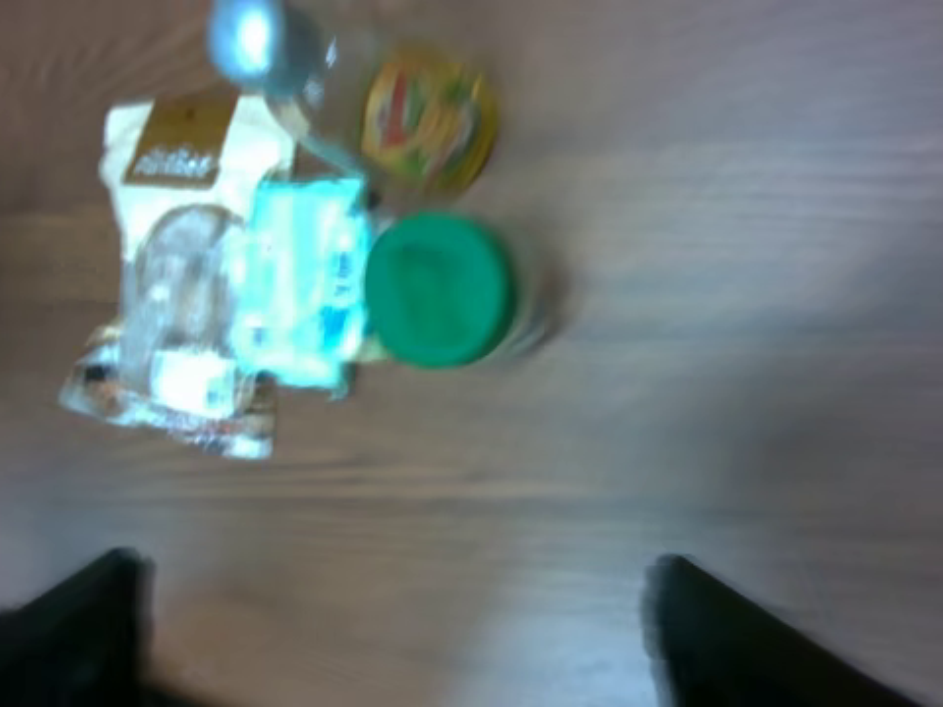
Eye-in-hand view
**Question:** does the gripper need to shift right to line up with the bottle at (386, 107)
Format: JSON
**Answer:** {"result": false}

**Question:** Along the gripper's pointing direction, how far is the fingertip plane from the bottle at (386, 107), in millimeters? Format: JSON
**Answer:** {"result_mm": 191}

